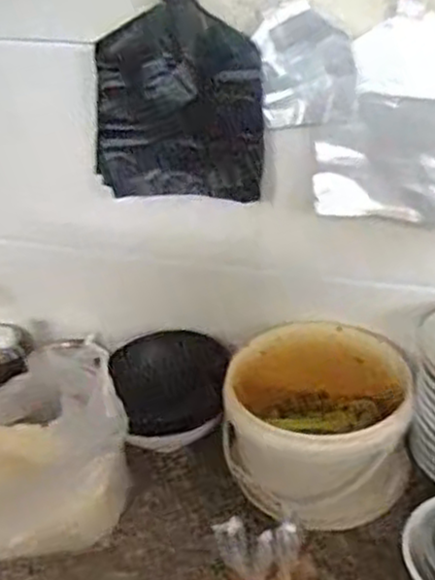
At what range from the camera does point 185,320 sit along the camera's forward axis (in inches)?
43.97

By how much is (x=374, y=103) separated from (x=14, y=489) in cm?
58.5

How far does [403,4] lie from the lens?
79.5 centimetres

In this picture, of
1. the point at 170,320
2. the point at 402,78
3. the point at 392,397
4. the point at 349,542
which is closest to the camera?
the point at 402,78

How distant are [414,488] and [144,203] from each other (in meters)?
0.50

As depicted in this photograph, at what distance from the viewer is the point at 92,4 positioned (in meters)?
1.16

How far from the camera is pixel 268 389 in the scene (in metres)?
1.05

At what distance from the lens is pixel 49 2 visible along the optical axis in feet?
3.72

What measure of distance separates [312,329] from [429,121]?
0.33 m

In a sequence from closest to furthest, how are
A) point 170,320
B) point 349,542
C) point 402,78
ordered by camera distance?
point 402,78
point 349,542
point 170,320

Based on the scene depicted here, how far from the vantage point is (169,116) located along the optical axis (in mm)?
921

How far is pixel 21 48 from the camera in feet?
3.24

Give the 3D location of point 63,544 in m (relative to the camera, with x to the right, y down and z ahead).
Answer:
(-0.184, 0.305, 0.915)

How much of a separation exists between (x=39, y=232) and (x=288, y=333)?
15.70 inches

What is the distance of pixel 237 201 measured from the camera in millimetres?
969

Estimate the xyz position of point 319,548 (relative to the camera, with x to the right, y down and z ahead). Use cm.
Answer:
(12.4, 31.1, 90.5)

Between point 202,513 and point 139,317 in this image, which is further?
point 139,317

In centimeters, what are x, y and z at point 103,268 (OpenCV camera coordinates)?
(-16.7, -3.2, 111.3)

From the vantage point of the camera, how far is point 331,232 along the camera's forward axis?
38.08 inches

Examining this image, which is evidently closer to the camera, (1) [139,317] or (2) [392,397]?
(2) [392,397]

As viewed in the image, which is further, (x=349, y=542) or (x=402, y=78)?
(x=349, y=542)

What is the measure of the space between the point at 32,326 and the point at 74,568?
1.440ft

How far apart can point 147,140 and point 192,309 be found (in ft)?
0.91
